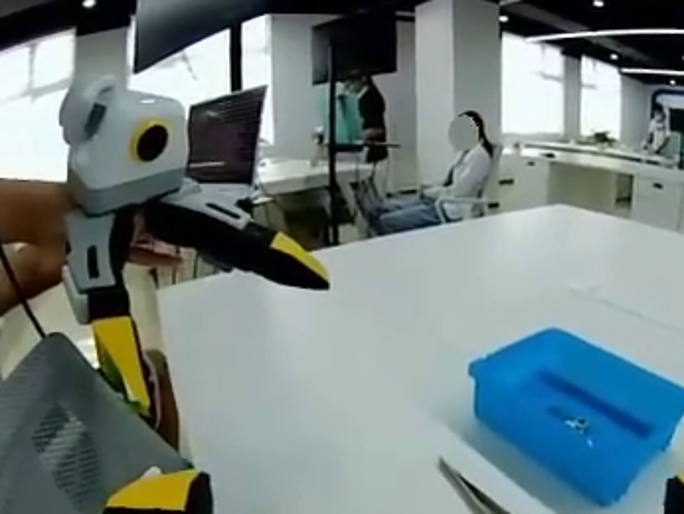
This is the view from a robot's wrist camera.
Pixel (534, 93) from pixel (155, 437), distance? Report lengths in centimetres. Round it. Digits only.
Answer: 587
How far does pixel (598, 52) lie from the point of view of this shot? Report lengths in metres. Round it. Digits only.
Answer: 4.70
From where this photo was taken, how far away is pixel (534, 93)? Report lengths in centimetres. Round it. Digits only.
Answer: 494
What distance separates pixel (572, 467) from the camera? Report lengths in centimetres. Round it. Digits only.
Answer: 24
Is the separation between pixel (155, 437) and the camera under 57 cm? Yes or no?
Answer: yes
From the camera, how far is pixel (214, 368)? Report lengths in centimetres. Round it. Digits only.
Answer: 47
